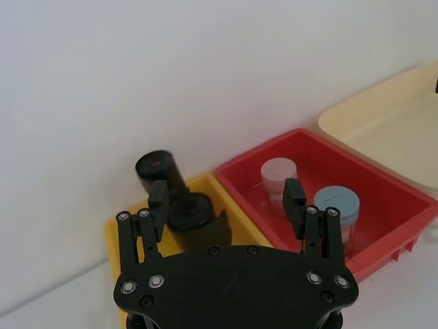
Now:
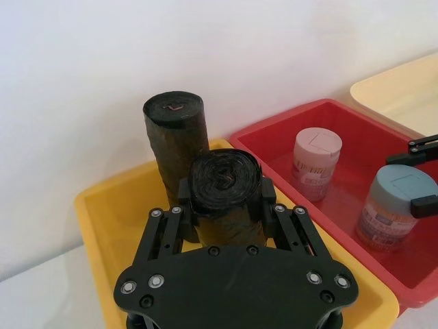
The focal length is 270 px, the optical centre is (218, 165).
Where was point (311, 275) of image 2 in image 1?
on the gripper
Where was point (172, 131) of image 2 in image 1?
[153, 180]
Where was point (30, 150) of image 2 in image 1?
[71, 196]
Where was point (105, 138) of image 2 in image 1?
[119, 183]
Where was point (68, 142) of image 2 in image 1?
[95, 189]
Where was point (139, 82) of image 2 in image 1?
[136, 144]
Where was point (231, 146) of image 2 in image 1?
[216, 177]
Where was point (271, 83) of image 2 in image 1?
[243, 126]
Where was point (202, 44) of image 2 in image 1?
[178, 111]
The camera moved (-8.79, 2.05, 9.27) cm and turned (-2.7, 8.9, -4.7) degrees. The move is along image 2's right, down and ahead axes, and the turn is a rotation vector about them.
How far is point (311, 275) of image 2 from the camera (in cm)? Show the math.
In image 1: it moves with the camera, so can't triangulate
Estimated depth ~ 10.1 cm
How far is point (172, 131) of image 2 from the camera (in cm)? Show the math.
In image 1: (153, 180)
Lens distortion: small
Without the rotation = (153, 180) rotated by (2.7, -8.9, 4.7) degrees = (106, 160)
Shift in x = 106 - 172 = -66 px
Pixels from centre = 106 - 218 = -112 px
Depth = (focal length * move right - pixels from centre * move ahead) / shift = (270 * (-8.79) - (-112) * 9.27) / (-66) = (-2373.3 - (-1038.24)) / (-66) = -1335.06 / (-66) = 20.2 cm
